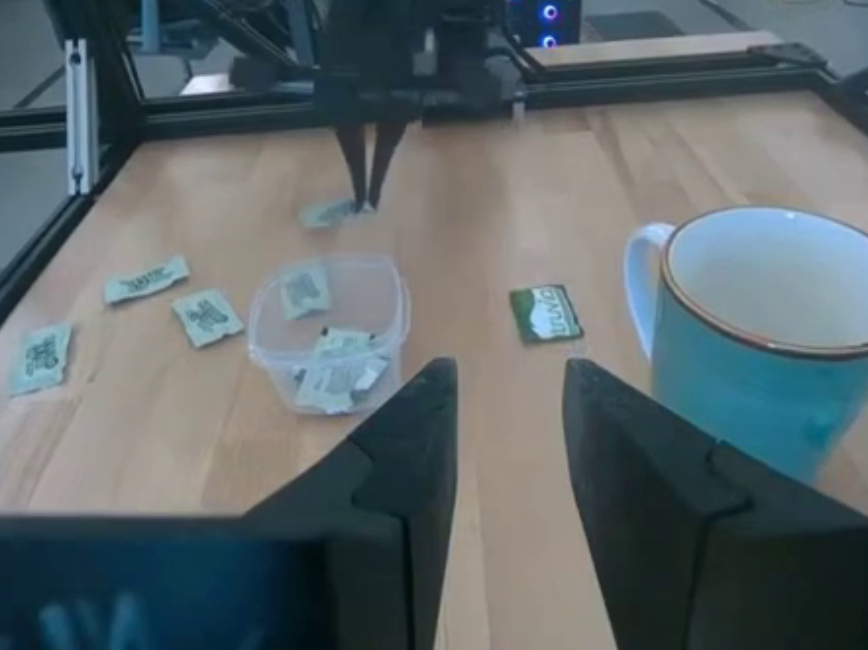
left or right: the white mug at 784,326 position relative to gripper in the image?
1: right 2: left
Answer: 1
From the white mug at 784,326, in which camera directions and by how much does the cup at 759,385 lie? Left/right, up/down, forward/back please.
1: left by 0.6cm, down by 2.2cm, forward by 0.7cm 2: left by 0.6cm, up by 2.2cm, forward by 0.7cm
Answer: 1
